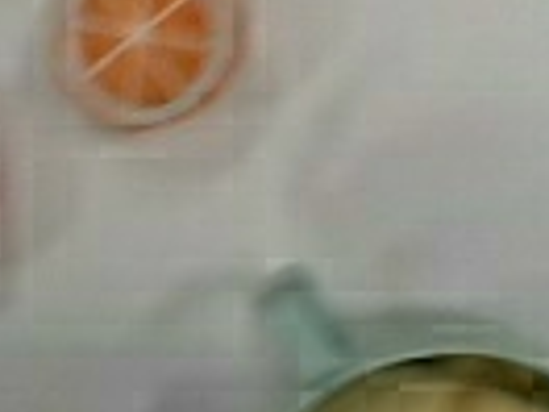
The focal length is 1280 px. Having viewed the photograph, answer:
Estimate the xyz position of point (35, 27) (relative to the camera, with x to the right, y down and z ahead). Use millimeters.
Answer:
(-75, -56, 407)

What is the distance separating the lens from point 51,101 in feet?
1.327

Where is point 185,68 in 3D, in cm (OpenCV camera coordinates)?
(-2.8, -4.2, 40.1)

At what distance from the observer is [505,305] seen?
0.400 m

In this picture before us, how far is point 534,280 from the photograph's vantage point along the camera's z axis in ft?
1.316

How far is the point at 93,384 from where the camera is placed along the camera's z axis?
400 millimetres

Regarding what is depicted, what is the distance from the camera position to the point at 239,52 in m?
0.408

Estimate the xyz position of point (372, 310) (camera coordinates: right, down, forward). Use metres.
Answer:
(0.031, 0.033, 0.399)

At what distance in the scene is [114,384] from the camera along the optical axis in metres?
0.400

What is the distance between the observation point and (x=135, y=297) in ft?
1.325

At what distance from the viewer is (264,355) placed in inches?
15.71

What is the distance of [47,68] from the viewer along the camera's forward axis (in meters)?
0.405
